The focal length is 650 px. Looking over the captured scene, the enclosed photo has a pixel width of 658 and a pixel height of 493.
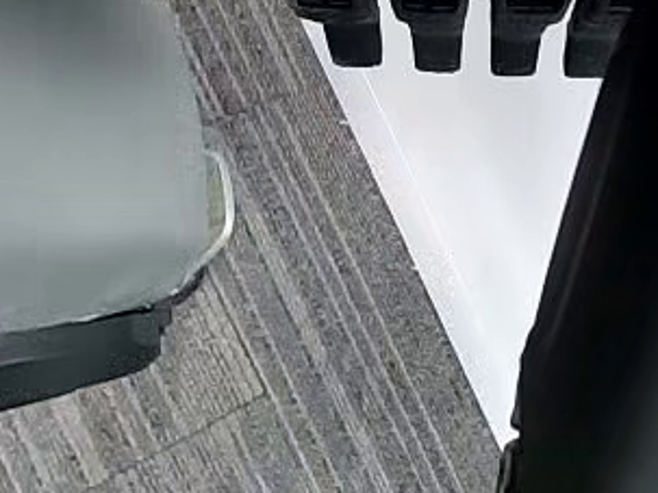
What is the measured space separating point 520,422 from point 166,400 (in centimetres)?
50.3

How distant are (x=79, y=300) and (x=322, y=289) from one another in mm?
392

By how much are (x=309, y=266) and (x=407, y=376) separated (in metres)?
0.126

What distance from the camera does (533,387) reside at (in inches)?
2.56

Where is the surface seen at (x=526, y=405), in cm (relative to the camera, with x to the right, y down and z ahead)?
(2.0, 1.7, 6.7)

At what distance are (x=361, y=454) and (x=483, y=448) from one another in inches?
4.19

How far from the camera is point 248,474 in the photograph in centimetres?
55.0

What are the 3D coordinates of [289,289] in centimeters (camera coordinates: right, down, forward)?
(-2.9, 3.3, 56.0)

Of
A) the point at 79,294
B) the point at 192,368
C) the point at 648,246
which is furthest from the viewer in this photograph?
the point at 192,368

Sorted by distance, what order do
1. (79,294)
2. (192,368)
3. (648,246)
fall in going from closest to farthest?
(648,246), (79,294), (192,368)

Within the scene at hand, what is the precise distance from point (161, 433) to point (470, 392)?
0.799 ft

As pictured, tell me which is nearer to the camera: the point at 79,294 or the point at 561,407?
the point at 561,407

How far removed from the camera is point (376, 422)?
0.564m

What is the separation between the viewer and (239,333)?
55.4cm

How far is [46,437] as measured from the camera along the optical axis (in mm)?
535

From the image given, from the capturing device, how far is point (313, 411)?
558mm

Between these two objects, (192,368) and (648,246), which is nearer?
(648,246)

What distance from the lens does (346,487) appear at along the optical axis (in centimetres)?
55.8

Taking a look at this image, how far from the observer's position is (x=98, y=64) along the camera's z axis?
12.7 cm

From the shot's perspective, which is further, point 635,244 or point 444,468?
point 444,468

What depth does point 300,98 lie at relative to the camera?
56.9cm

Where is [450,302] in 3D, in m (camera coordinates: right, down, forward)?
(0.097, 0.045, 0.525)

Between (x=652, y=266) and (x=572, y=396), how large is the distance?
17 mm
